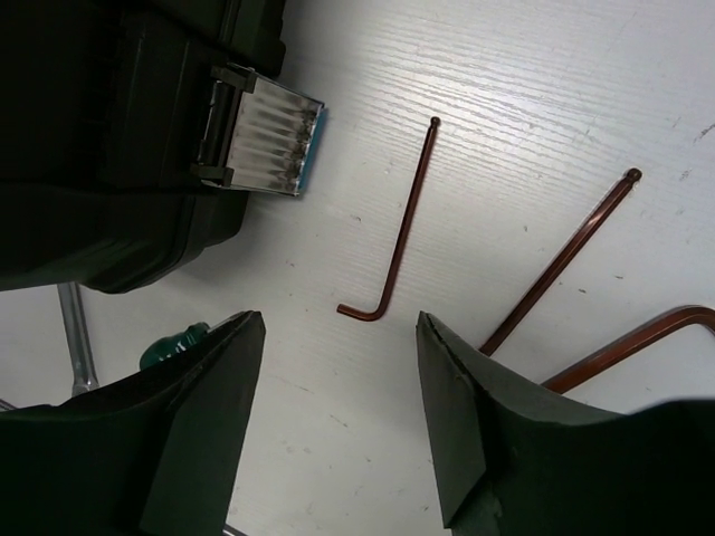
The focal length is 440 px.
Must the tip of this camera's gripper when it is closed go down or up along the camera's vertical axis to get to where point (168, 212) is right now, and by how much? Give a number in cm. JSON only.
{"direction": "up", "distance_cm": 4.5}

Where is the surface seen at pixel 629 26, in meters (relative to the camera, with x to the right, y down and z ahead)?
(0.151, -0.138, 0.241)

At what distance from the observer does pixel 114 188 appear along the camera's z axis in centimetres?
17.7

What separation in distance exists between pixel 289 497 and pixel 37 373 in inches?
10.94

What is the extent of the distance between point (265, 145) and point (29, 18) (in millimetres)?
120

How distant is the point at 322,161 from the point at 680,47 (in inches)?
8.53

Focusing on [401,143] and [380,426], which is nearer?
[401,143]

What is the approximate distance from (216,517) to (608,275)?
25.4cm

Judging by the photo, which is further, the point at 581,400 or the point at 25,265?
the point at 581,400

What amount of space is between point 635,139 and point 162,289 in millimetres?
352

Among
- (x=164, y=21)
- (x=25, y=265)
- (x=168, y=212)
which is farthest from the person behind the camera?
(x=168, y=212)

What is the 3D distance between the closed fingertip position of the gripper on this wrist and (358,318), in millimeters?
165

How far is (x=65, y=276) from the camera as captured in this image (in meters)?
0.18

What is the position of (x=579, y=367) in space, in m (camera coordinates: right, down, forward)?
(0.141, 0.059, 0.276)

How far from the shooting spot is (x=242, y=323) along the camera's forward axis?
0.430ft

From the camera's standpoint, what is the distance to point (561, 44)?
0.25 metres

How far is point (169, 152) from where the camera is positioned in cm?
19.6

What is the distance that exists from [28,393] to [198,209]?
1.177ft

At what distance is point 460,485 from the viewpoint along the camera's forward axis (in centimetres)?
8.9

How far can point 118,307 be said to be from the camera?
1.242ft

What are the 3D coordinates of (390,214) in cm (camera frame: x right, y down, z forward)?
(2.2, -4.1, 29.7)

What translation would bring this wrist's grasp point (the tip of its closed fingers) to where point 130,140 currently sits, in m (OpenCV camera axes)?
(-0.087, -0.072, 0.028)

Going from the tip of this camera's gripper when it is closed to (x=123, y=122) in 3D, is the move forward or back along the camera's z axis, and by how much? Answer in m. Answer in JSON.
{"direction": "forward", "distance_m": 0.023}

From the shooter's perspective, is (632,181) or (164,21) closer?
(164,21)

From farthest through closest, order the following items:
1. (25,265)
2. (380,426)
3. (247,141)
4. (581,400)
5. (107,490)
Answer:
(380,426)
(581,400)
(247,141)
(25,265)
(107,490)

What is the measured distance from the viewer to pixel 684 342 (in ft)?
0.85

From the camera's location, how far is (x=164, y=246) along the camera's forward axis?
0.21 metres
